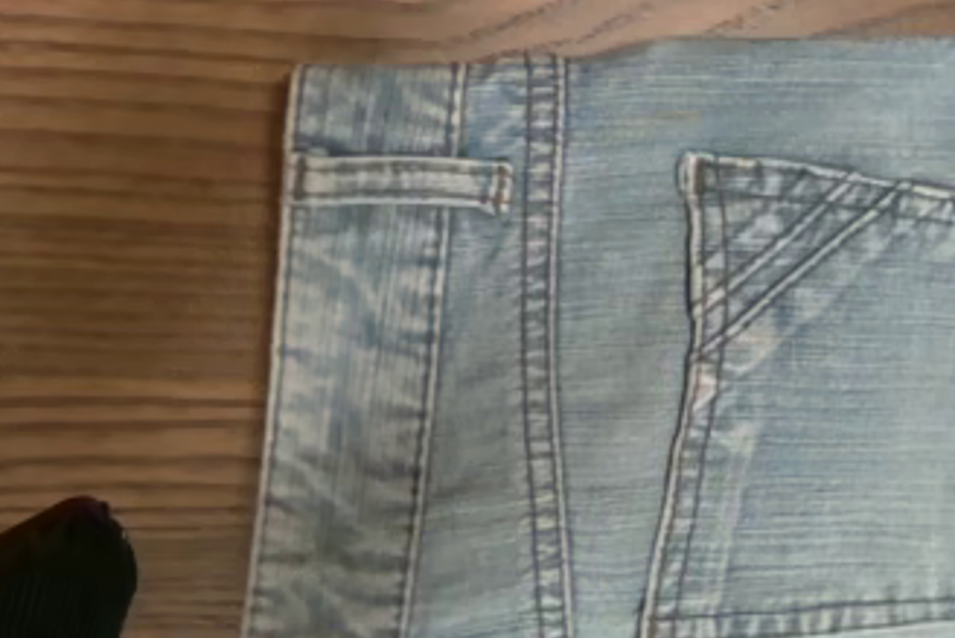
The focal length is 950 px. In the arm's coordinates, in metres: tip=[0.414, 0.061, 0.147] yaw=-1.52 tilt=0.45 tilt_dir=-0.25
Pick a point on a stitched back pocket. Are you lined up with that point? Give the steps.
Stitched back pocket: at (889, 420)
Going straight down, the gripper lands at: (477, 329)
Error right in the picture ≈ 0.115 m
Error up in the picture ≈ -0.028 m
Picture right, in the arm's axes = (cos(yaw), sin(yaw)) = (cos(-1.52), sin(-1.52)) = (0.051, -0.999)
Picture up, in the arm's axes = (-sin(yaw), cos(yaw)) = (0.999, 0.051)
Move = error right × picture right + error up × picture up = 0.115 × (0.051, -0.999) + (-0.028) × (0.999, 0.051) = (-0.022, -0.116) m
Goal = tip + move = (0.414, 0.061) + (-0.022, -0.116) = (0.392, -0.055) m
Length of the move = √((-0.022)² + (-0.116)²) = 0.118 m
Lined up (within 0.02 m)? 0.118 ≥ 0.02, so no
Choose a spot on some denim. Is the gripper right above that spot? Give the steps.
Denim: at (758, 313)
Going straight down, the gripper lands at: (477, 329)
Error right in the picture ≈ 0.076 m
Error up in the picture ≈ 0.003 m
Picture right, in the arm's axes = (cos(yaw), sin(yaw)) = (cos(-1.52), sin(-1.52)) = (0.051, -0.999)
Picture up, in the arm's axes = (-sin(yaw), cos(yaw)) = (0.999, 0.051)
Move = error right × picture right + error up × picture up = 0.076 × (0.051, -0.999) + 0.003 × (0.999, 0.051) = (0.007, -0.076) m
Goal = tip + move = (0.414, 0.061) + (0.007, -0.076) = (0.421, -0.015) m
Length of the move = √(0.007² + (-0.076)²) = 0.076 m
Lined up (within 0.02 m)? 0.076 ≥ 0.02, so no
